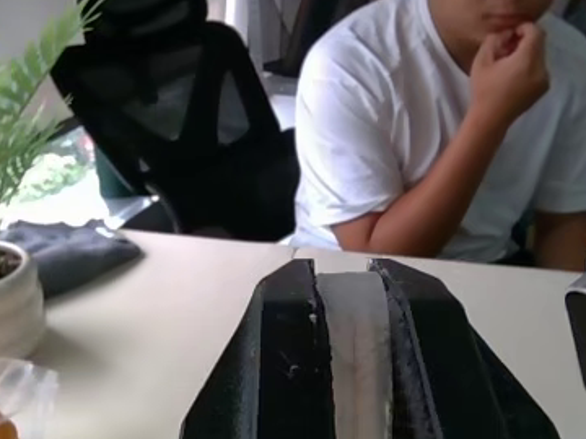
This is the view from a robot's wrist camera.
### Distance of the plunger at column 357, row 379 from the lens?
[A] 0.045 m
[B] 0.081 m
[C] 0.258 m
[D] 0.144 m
B

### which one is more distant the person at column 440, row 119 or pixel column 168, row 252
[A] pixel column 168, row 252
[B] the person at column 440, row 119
B

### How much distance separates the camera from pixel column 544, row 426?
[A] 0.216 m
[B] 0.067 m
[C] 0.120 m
B

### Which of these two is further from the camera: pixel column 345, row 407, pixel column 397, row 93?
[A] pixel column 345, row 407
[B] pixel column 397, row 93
B

